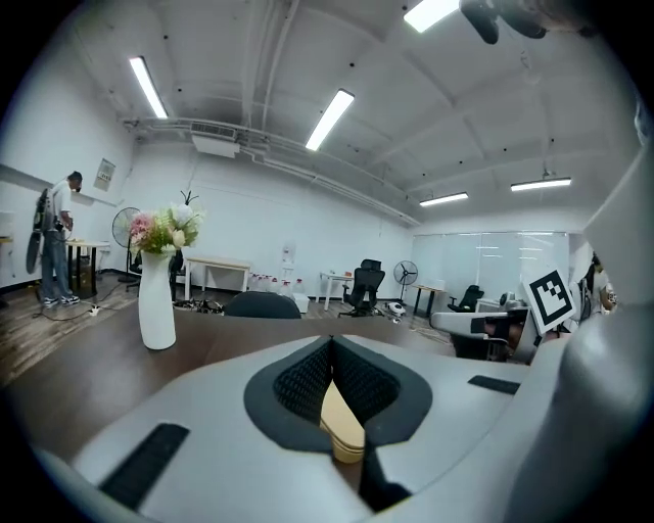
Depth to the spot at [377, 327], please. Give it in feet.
Around 2.2 ft
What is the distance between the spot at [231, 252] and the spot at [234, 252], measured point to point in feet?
Around 0.2 ft
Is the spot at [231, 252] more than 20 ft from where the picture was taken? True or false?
False
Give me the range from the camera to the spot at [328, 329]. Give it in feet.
Around 1.9 ft
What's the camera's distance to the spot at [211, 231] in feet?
Around 8.4 ft
